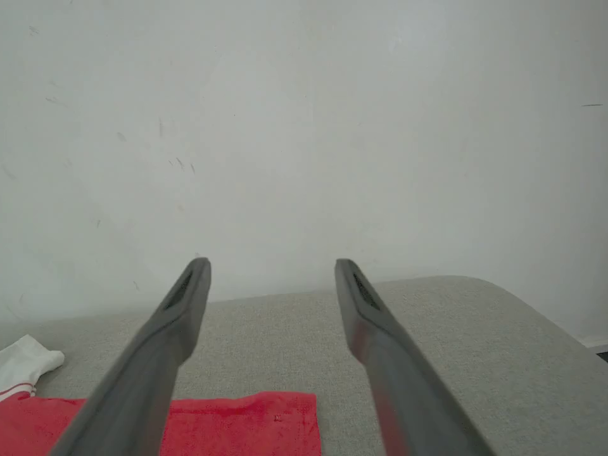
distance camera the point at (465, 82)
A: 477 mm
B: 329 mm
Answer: A
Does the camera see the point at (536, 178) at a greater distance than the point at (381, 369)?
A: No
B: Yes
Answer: B
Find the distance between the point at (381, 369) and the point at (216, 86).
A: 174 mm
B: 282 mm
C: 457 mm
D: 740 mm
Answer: C
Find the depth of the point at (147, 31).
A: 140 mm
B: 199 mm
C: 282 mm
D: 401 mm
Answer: D
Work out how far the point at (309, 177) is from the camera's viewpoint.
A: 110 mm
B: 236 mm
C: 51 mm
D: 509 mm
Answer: D
